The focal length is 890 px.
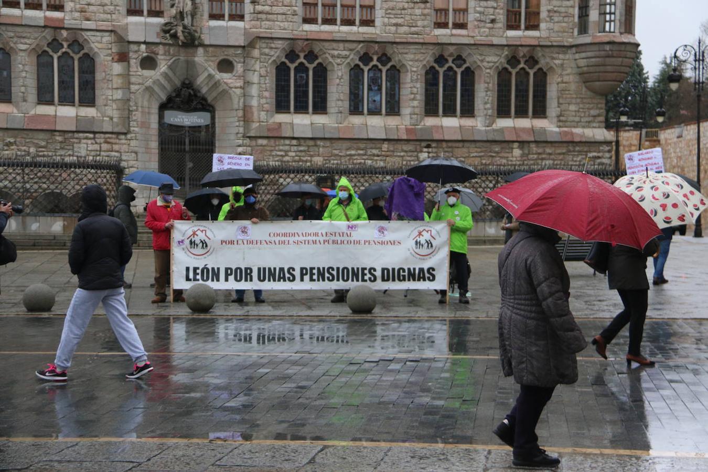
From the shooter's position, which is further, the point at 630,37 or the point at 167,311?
the point at 630,37

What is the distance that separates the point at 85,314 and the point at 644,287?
18.0ft

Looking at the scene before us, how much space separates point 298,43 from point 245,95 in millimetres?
2485

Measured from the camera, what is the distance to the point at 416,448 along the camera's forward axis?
6031 mm

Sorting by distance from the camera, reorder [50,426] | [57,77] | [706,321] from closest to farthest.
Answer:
[50,426]
[706,321]
[57,77]

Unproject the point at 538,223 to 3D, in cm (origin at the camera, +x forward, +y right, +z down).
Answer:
(528, 109, -8)

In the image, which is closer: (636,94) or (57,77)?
(57,77)

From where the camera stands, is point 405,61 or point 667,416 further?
point 405,61

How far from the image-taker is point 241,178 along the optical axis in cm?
1531

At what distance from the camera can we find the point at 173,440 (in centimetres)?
621

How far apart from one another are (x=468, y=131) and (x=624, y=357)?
21697mm

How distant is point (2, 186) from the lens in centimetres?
2527

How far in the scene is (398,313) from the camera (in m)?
13.2

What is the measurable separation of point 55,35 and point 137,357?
2278 centimetres

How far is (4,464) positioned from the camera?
18.5 ft

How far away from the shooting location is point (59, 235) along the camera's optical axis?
24172 mm

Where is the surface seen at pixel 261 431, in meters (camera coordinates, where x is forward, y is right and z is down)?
(6.50, -0.67, 1.42)

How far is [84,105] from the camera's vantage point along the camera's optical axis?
29.1 meters

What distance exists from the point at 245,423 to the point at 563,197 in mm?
2966

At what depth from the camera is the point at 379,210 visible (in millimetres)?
15734

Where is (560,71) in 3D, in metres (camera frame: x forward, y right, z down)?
(30.77, 7.10, -5.68)

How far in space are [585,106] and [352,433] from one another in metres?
26.5

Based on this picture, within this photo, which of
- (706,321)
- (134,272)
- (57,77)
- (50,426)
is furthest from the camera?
(57,77)
